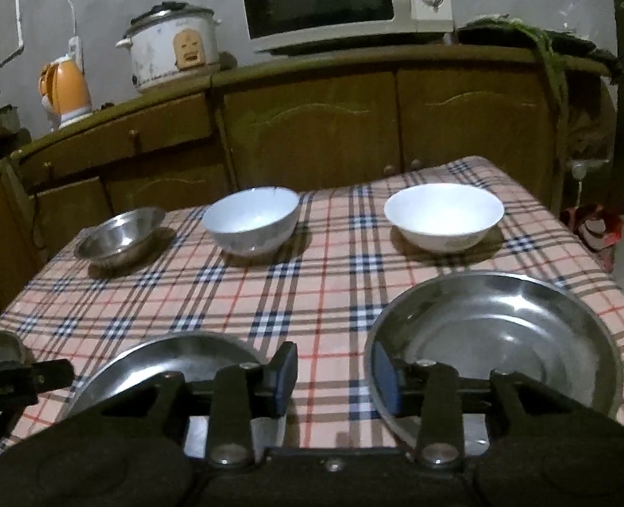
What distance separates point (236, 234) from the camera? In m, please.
0.406

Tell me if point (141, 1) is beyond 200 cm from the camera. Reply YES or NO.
NO

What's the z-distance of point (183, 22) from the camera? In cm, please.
76.5

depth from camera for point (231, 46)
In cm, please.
105.4

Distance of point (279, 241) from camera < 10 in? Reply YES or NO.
NO

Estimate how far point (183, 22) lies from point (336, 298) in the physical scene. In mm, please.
848

